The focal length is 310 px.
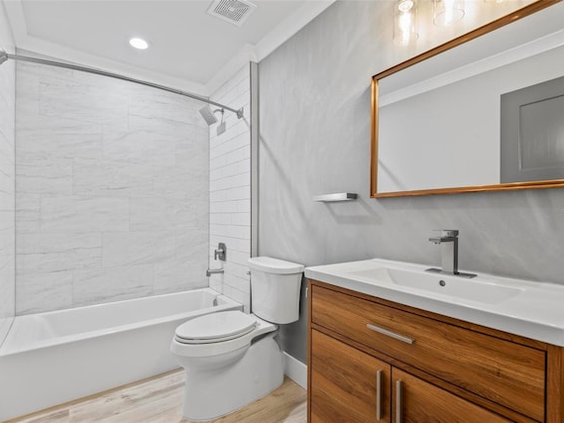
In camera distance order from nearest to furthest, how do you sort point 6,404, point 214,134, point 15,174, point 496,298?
1. point 496,298
2. point 6,404
3. point 15,174
4. point 214,134

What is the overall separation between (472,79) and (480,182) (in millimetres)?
432

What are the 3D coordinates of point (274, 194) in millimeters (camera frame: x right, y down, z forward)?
(-64, -131, 2371)

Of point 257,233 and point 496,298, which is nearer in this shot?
point 496,298

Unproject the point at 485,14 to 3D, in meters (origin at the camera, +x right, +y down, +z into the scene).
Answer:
(0.80, -0.78, 1.21)

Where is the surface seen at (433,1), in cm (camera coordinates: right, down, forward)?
(68, -94, 137)

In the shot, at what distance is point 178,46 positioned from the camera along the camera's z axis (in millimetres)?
2485

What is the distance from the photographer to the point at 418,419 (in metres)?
0.92

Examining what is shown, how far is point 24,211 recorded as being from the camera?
2355 mm

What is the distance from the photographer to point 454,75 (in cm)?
132

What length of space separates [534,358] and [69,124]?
3.18 meters

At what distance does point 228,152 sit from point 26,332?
205 centimetres

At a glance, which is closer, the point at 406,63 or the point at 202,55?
the point at 406,63

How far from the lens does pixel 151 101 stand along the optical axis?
9.64ft

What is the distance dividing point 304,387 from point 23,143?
2.77 m

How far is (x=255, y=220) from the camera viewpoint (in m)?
2.55

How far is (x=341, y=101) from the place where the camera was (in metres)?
1.81

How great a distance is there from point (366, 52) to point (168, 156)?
2.12 metres

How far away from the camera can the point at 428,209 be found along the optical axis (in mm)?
1390

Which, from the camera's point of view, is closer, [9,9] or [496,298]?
[496,298]

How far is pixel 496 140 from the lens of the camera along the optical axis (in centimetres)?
119

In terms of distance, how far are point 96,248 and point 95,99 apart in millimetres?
1301

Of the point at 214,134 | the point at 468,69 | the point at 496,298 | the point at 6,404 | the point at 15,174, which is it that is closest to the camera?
the point at 496,298
